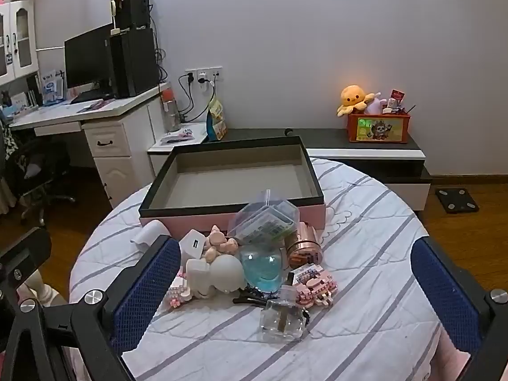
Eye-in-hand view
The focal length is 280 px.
In reality, the orange toy crate is 0.5 feet wide.
